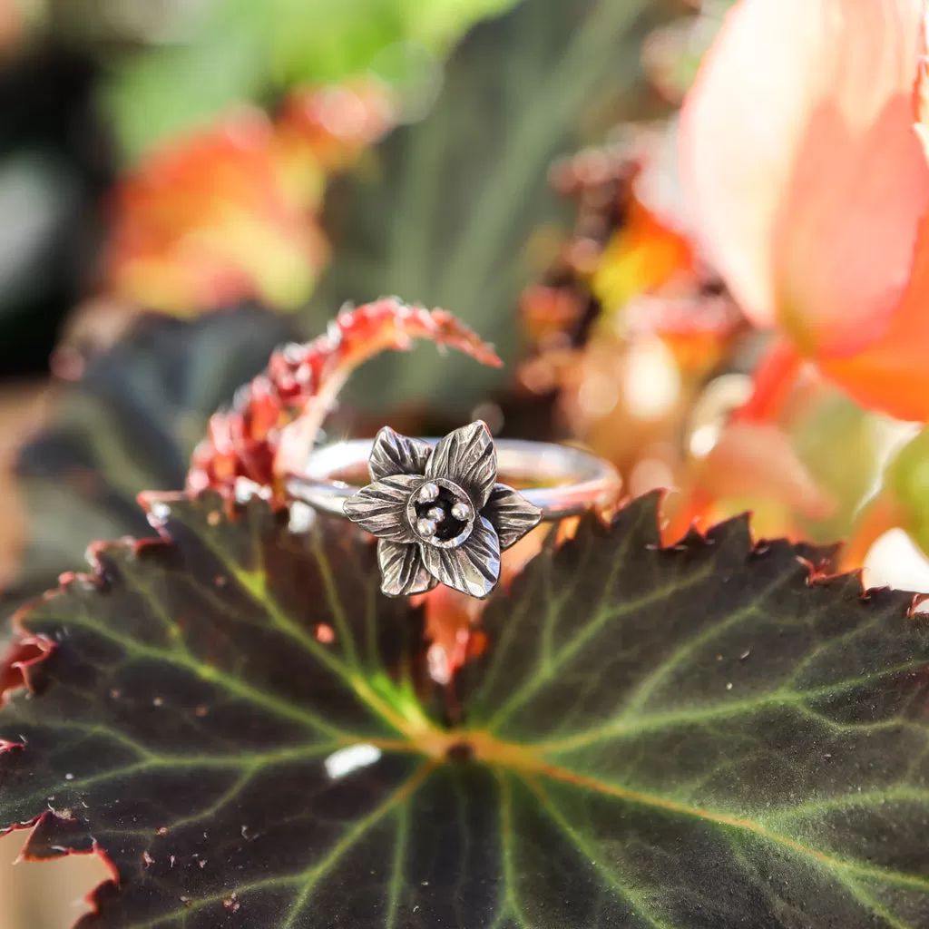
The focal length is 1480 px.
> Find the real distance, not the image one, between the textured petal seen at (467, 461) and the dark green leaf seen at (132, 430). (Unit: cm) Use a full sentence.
distance from the textured petal seen at (467, 461) to the dark green leaf seen at (132, 430) is roughly 4.6 cm
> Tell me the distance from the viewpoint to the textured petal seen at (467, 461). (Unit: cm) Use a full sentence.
The estimated depth of the textured petal seen at (467, 461) from the camera is 8.6 cm.
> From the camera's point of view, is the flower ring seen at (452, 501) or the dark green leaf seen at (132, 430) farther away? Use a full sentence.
Of the dark green leaf seen at (132, 430) and the flower ring seen at (452, 501), the more remote from the camera is the dark green leaf.
